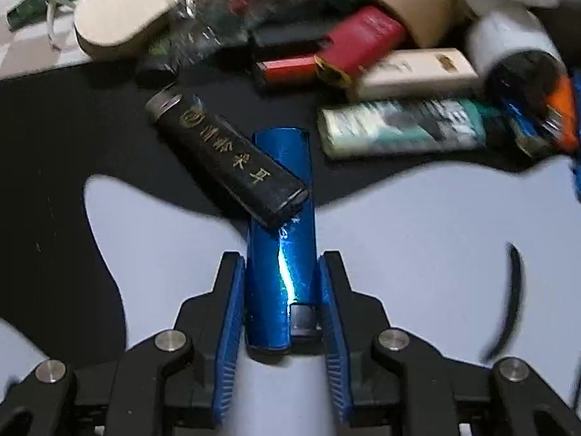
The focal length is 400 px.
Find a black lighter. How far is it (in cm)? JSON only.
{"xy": [228, 162], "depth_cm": 12.9}
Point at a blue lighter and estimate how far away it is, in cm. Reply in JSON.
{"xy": [280, 239], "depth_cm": 11.8}
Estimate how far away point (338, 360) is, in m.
0.08
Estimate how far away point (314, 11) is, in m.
0.17
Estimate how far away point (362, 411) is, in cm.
6.5
